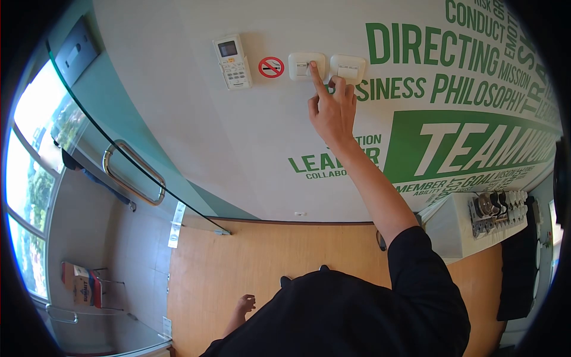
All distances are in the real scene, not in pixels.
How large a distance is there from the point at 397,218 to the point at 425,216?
1.23 metres

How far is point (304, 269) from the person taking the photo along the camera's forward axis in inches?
56.52

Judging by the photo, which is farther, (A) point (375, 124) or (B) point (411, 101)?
(A) point (375, 124)

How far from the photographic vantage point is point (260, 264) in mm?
1481

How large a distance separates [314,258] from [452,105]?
147.3 cm

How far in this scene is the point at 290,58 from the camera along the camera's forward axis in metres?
0.34

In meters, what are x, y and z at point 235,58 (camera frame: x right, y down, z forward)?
(-0.112, -0.264, 0.310)

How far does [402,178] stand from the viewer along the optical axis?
0.79 meters

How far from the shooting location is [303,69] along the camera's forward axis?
352 mm

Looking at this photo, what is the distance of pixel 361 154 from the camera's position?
1.203 ft

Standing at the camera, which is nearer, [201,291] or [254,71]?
[254,71]

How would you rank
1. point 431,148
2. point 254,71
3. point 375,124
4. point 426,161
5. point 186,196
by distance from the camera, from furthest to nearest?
point 186,196 → point 426,161 → point 431,148 → point 375,124 → point 254,71

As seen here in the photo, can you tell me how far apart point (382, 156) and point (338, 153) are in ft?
1.19

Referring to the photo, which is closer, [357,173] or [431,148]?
[357,173]

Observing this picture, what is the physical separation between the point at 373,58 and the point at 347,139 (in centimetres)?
20.6

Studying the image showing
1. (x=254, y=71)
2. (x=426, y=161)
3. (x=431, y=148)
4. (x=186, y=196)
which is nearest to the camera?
(x=254, y=71)

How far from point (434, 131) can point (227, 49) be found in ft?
2.22

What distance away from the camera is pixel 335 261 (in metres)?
1.44

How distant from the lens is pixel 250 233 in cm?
159.9

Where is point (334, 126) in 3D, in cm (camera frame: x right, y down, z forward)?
(9.8, -12.0, 36.6)

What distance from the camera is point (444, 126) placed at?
44.4 centimetres

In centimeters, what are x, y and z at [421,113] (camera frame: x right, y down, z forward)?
(41.3, -21.5, 42.5)

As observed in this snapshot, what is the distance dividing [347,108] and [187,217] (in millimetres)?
1857
